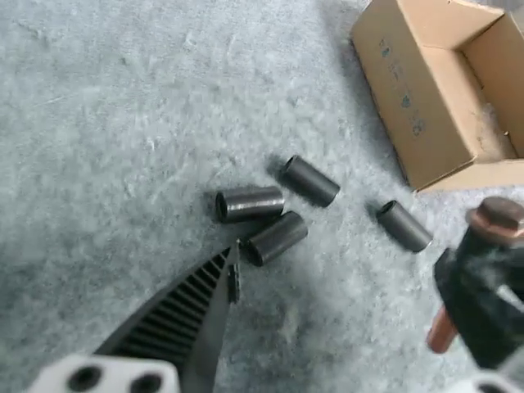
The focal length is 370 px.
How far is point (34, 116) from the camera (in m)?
0.18
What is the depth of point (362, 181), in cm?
25.3
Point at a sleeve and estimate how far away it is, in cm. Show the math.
Position in the image: (250, 205)
Edges: (215, 209), (282, 196)
Apparent size = sqrt((282 - 215)^2 + (209 - 196)^2) = 68 px
Real size: about 3.7 cm
Depth = focal length * real size / apparent size = 370 * 3.7 / 68 = 20.1 cm
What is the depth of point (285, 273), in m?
0.20
